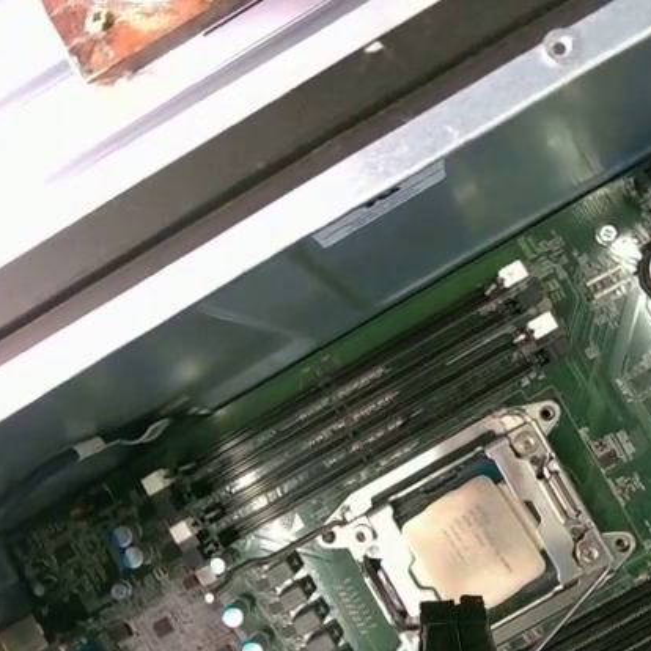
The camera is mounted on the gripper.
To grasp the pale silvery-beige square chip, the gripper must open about 4 centimetres.
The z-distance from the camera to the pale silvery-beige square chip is 22 centimetres.
